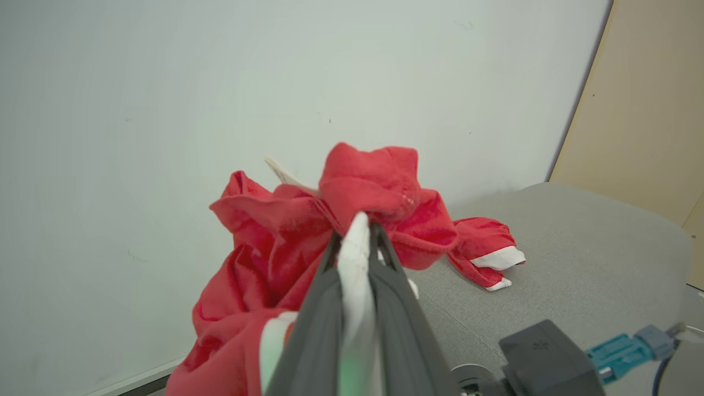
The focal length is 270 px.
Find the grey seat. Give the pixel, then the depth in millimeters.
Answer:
(578, 259), 581 millimeters

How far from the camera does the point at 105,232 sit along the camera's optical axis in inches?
17.57

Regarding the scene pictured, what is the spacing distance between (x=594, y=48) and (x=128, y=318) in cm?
206.9

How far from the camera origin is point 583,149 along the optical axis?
1.305 m

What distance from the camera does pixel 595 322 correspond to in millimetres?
436

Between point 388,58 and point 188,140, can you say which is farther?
point 388,58

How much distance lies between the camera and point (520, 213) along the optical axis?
779 millimetres

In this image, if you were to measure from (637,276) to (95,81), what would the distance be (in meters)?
1.047

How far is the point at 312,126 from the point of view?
0.592 metres

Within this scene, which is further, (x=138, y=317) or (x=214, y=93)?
(x=138, y=317)

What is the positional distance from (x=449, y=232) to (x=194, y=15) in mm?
511

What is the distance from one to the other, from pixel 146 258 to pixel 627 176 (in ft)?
5.954

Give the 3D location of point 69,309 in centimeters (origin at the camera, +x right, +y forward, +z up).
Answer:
(-50.8, 45.3, -17.8)

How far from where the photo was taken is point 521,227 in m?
0.696

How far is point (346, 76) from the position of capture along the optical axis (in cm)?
59.2

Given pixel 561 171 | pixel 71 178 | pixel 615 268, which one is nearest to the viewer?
pixel 71 178

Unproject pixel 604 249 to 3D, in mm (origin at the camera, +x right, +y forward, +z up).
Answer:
(605, 618, -94)

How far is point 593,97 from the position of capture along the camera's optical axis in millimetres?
1227
